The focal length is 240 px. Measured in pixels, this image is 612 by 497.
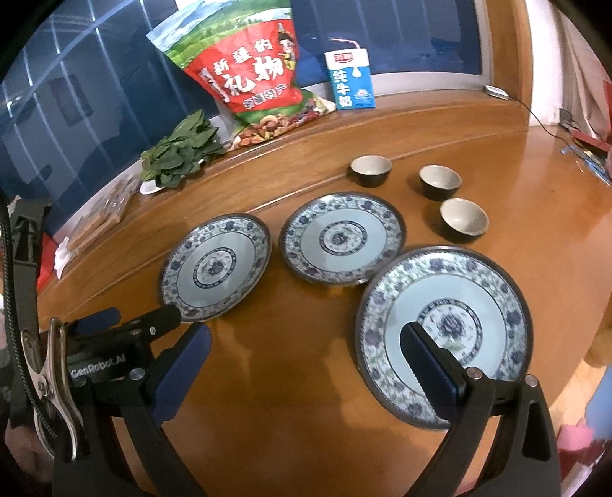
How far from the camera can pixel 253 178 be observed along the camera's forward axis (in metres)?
0.320

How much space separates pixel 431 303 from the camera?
7.65 inches

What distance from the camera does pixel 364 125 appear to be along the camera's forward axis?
0.309m

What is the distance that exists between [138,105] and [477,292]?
57.9 cm

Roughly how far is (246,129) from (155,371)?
329 millimetres

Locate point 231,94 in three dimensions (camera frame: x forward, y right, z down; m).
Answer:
(0.245, -0.098, -0.213)

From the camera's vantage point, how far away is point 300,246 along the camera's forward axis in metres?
0.280

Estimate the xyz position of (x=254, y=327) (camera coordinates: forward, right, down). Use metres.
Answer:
(0.230, -0.053, 0.073)

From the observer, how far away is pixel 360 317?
19.3 cm

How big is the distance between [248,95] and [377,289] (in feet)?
0.901

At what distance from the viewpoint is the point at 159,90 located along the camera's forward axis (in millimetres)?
277

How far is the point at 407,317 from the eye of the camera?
194mm

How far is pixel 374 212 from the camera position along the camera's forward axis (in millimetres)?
287

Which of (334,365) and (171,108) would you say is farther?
(171,108)

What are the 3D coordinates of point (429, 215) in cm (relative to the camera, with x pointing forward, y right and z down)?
(27.0, 15.9, -5.3)

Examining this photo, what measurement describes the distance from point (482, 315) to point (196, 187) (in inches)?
14.91

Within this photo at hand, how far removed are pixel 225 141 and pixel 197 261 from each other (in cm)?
18.8

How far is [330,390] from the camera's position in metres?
0.175

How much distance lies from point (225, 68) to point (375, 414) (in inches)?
15.79

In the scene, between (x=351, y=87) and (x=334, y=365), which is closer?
(x=334, y=365)

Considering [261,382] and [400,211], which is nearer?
[261,382]

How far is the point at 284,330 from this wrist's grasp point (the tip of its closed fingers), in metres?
0.101

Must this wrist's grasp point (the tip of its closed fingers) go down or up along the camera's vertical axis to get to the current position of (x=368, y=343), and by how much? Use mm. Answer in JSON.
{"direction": "down", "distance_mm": 36}

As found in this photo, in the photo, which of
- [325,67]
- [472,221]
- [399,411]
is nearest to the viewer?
[399,411]

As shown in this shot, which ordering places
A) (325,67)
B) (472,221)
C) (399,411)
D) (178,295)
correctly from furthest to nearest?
(325,67), (178,295), (472,221), (399,411)

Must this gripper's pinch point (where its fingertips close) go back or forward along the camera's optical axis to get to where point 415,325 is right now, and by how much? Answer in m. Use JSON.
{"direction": "back", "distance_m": 0.032}

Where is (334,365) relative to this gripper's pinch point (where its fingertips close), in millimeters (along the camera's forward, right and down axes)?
(59, 24, 59)
